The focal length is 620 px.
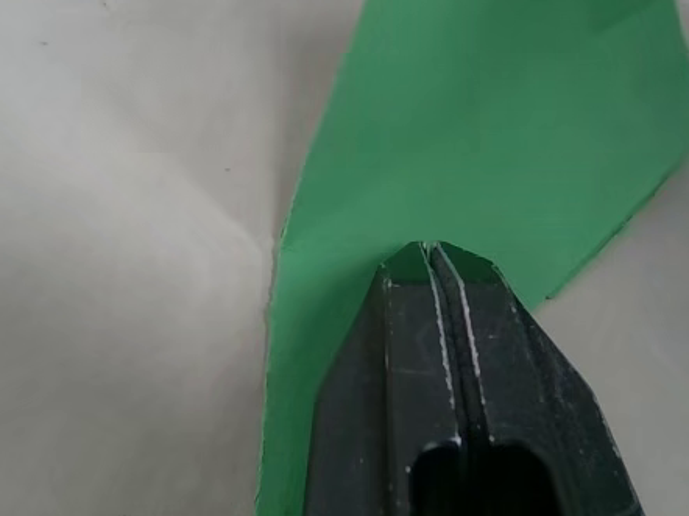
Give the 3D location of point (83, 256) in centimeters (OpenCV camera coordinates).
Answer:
(-3.8, 0.0, 9.1)

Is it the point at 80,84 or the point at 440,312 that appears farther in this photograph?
the point at 80,84

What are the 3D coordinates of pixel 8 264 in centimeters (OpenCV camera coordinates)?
(-4.7, 0.1, 8.8)

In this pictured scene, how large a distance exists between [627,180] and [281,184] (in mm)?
73

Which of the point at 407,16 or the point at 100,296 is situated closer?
the point at 100,296

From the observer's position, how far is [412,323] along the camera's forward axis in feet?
0.234

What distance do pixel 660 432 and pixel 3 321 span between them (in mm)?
100

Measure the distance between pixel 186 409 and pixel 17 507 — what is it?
0.021 metres

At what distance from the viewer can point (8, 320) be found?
84mm

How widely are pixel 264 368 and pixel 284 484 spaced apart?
0.63 inches

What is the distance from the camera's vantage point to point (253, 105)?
111 mm

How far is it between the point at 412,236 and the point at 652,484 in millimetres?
54

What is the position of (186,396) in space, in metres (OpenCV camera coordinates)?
(-0.021, 0.019, 0.085)

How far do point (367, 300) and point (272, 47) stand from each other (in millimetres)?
61

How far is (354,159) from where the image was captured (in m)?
0.108

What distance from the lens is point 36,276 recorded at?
0.088 metres

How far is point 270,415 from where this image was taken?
86 mm

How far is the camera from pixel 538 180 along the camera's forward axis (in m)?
0.118

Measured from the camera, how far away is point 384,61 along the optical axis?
0.372 ft

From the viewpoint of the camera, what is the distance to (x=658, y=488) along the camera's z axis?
9.3 cm

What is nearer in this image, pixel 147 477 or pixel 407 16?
pixel 147 477
